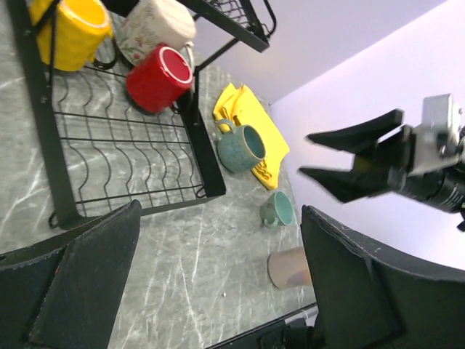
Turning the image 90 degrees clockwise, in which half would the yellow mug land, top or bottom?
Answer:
top
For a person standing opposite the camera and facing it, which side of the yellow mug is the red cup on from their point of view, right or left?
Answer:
left
